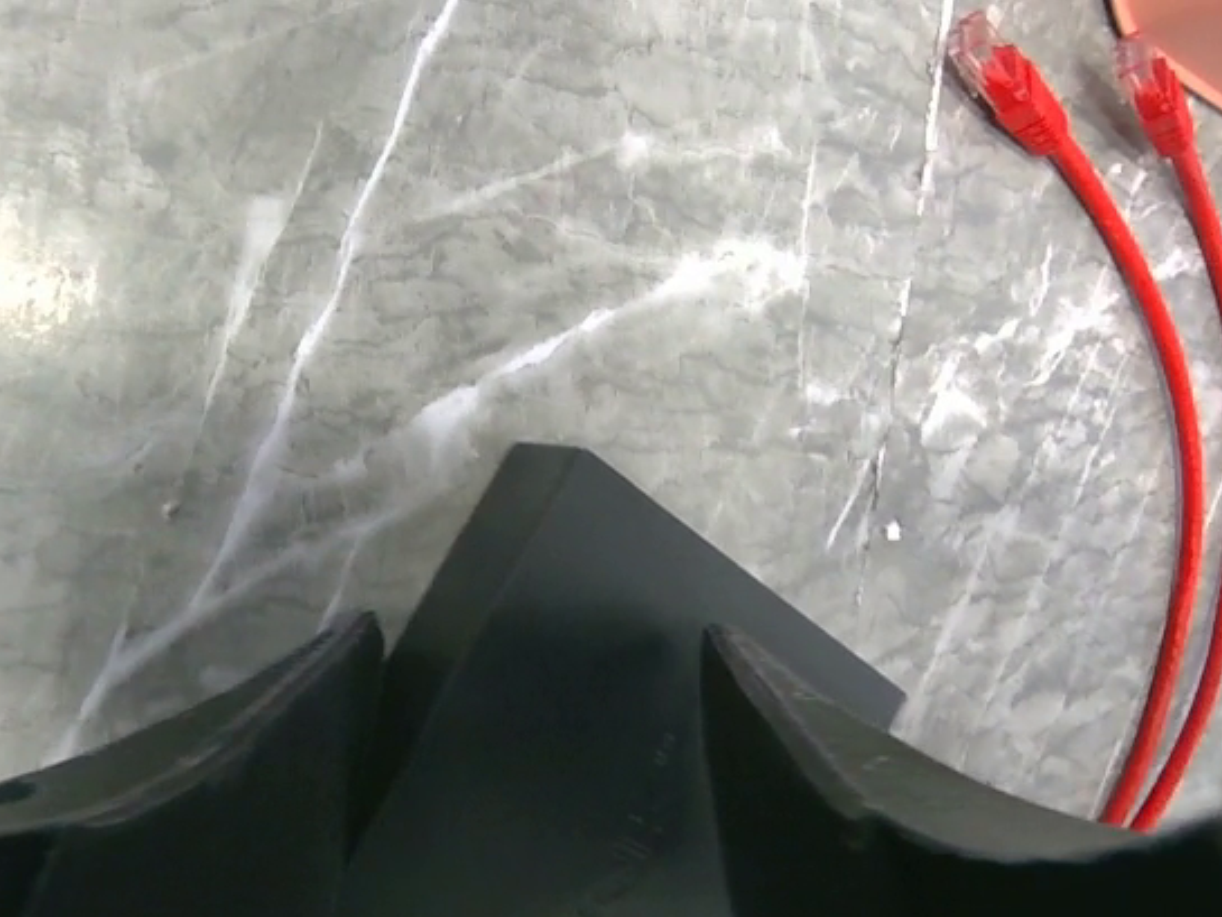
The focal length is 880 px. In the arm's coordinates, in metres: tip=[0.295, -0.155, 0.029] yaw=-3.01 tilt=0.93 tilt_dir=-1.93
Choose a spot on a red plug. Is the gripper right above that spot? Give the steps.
Red plug: at (994, 70)
Where the gripper would land: (535, 641)
Gap right in the image ≈ 0.128 m
Gap up in the image ≈ 0.124 m
Image right, in the arm's axes = (cos(yaw), sin(yaw)) = (cos(-3.01), sin(-3.01)) = (-0.991, -0.131)
Image up, in the arm's axes = (-sin(yaw), cos(yaw)) = (0.131, -0.991)
Move = gap right * image right + gap up * image up = 0.128 * (-0.991, -0.131) + 0.124 * (0.131, -0.991) = (-0.111, -0.140) m
Goal = tip + move = (0.295, -0.155) + (-0.111, -0.140) = (0.184, -0.295) m
Length of the move = sqrt((-0.111)^2 + (-0.140)^2) = 0.179 m
Lined up (within 0.02 m)? 0.179 >= 0.02, so no
